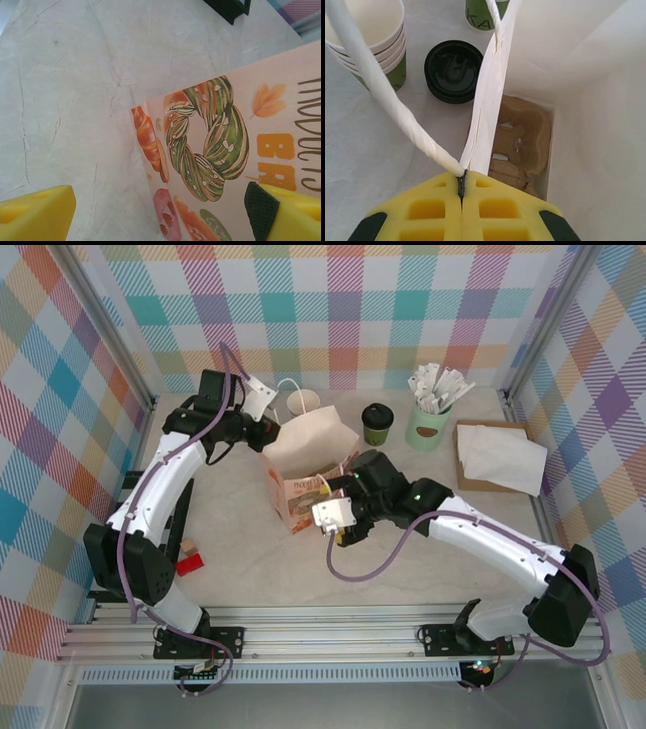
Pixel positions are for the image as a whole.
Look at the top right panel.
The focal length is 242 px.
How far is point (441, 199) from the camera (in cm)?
7.1
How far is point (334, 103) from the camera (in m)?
0.359
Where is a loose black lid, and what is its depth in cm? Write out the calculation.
Position in the image: (453, 71)
Edges: (444, 101), (458, 40)
Apparent size = sqrt((458 - 444)^2 + (101 - 40)^2) = 63 px
Actual size ≈ 9.5 cm
Distance from the camera = focal length * actual size / apparent size = 242 * 9.5 / 63 = 36.5 cm
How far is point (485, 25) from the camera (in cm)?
40.6
